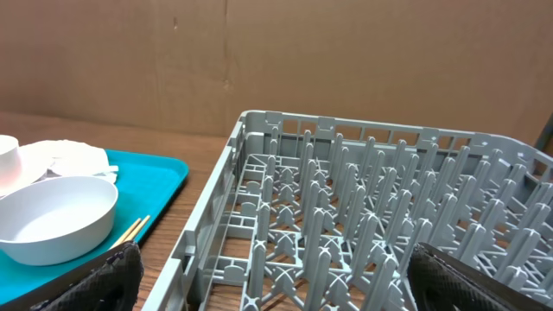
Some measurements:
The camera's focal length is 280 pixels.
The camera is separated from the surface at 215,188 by 28.0 cm.
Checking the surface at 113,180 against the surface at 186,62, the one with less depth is the surface at 113,180.
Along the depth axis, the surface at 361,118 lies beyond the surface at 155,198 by 18.2 cm.
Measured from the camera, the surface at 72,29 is 56.6 cm away.
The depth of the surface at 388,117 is 58.5 cm.
